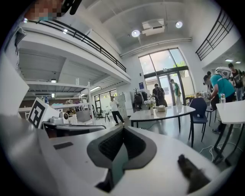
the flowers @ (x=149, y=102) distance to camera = 3.1 feet
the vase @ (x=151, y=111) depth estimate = 3.3 feet
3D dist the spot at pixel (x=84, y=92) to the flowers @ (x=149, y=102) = 19.8 feet
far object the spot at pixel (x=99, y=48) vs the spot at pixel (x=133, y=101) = The spot at pixel (x=133, y=101)
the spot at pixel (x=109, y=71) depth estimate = 8.0 feet
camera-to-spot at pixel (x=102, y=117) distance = 18.3 feet
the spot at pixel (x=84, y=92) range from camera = 16.7 feet
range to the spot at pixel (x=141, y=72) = 13.4 feet
